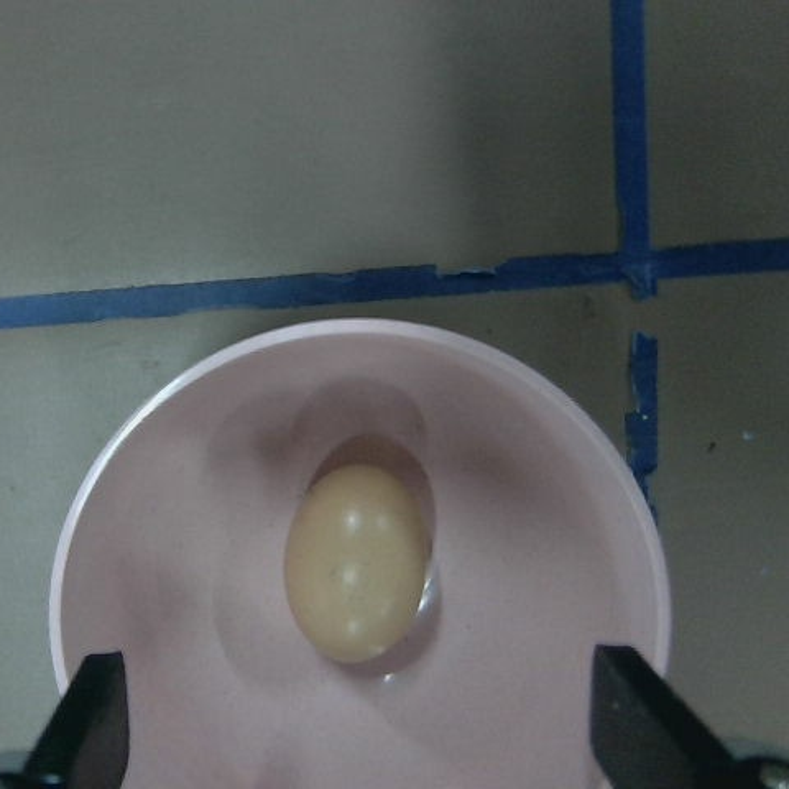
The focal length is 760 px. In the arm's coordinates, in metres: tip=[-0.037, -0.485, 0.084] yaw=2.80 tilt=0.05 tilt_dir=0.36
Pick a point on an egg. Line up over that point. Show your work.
Egg: at (360, 541)
Going straight down, the gripper lands at: (345, 573)
Offset right in the picture ~ 0.005 m
Offset up in the picture ~ 0.008 m
Picture right, in the arm's axes = (cos(yaw), sin(yaw)) = (cos(2.80), sin(2.80)) = (-0.942, 0.335)
Picture up, in the arm's axes = (-sin(yaw), cos(yaw)) = (-0.335, -0.942)
Move = offset right * picture right + offset up * picture up = 0.005 * (-0.942, 0.335) + 0.008 * (-0.335, -0.942) = (-0.007, -0.006) m
New position = tip + move = (-0.037, -0.485) + (-0.007, -0.006) = (-0.044, -0.491) m
Length of the move = sqrt((-0.007)**2 + (-0.006)**2) = 0.009 m
Lined up before moving (within 0.02 m)? 0.009 < 0.02, so yes
